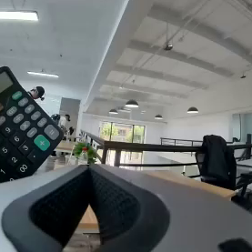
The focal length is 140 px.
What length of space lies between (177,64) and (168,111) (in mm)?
4473

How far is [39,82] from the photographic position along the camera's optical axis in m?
5.420

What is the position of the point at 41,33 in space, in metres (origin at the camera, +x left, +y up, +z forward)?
(2.434, 2.741, 3.009)

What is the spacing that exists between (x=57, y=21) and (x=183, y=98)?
25.133 ft

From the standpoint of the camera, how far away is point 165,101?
853.9 cm

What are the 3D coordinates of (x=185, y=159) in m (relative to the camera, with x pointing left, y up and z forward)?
(-3.458, -1.959, 8.136)

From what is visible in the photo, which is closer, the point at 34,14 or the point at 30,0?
the point at 34,14

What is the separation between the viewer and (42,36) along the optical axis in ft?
10.330

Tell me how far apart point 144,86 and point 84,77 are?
3109 millimetres

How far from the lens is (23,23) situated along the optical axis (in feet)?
7.913

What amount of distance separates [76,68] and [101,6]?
3.487 m

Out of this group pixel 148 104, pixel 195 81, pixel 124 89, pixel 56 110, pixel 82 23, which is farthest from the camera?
pixel 148 104

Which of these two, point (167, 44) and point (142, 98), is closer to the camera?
point (167, 44)

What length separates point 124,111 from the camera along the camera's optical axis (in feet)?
26.629

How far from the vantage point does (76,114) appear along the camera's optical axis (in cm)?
590.2

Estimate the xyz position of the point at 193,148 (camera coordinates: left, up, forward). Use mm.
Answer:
(-900, -316, 1884)

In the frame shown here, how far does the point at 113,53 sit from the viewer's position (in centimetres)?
170.7

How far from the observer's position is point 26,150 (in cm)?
16.0

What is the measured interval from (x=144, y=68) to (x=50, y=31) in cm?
390.1

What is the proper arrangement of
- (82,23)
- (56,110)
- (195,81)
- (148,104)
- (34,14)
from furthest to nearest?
(148,104) > (195,81) > (56,110) > (82,23) > (34,14)

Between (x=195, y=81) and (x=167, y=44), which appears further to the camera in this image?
(x=195, y=81)

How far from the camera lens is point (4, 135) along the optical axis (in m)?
0.139

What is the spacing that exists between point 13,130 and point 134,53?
486.3 centimetres
